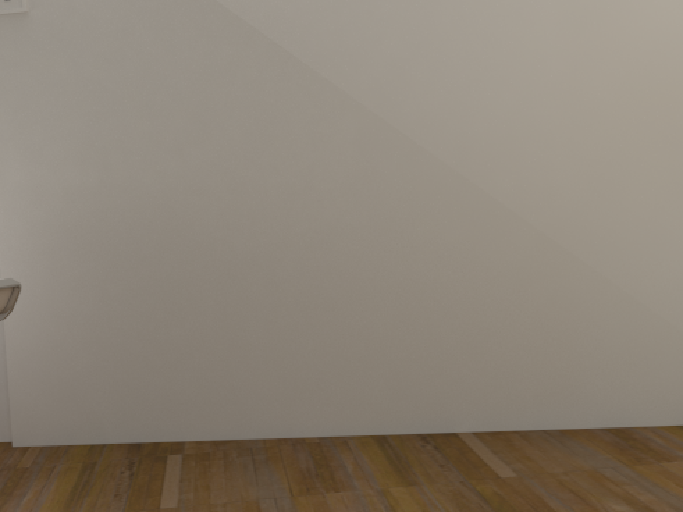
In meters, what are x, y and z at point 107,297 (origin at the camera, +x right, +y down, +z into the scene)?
(-1.05, 0.18, 5.53)

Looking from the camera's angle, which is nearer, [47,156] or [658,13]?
[658,13]

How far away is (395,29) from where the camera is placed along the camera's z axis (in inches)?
207

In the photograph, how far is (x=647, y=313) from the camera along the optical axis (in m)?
5.17

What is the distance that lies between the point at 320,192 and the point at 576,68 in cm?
120

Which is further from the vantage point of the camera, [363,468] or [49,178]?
[49,178]

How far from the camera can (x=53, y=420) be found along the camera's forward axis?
5.61 metres

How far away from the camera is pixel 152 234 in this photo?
216 inches

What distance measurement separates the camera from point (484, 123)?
522 centimetres

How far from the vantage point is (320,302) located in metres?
5.38

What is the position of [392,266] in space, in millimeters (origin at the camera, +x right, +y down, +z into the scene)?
(220, 43, 5319)

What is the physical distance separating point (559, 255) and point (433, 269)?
1.75 ft

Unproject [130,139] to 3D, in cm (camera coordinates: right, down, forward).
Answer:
(-94, -52, 546)

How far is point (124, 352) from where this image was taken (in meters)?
5.53

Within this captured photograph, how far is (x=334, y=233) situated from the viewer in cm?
535

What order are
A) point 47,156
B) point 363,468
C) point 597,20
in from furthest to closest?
point 47,156 > point 597,20 > point 363,468

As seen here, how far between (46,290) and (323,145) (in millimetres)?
1426

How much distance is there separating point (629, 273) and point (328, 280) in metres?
1.26

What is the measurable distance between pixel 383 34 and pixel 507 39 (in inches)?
20.7

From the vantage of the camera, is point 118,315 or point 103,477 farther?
point 118,315

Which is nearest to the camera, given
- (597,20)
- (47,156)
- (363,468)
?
(363,468)

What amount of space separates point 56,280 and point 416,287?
163 cm

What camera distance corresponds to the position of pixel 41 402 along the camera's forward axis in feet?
18.4
